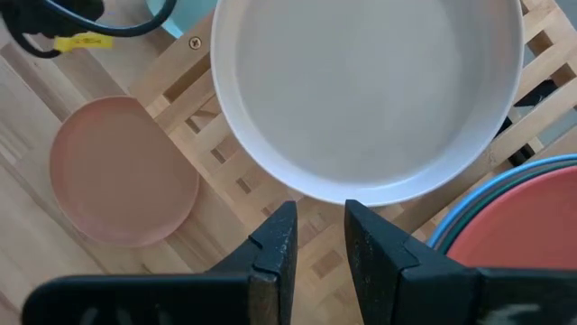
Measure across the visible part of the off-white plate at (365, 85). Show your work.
Real size ≈ 17.7 cm
Opposite edges: (220, 102), (510, 102)
Size in pixels = 510 - 220 = 290 px
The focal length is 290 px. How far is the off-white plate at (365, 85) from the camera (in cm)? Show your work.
Distance = focal length × real size / size in pixels = 290 × 17.7 / 290 = 17.7 cm
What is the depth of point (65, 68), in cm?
36.4
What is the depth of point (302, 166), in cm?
20.1
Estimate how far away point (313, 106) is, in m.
0.198
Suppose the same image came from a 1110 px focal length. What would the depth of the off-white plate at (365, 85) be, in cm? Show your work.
Distance = focal length × real size / size in pixels = 1110 × 17.7 / 290 = 67.7 cm
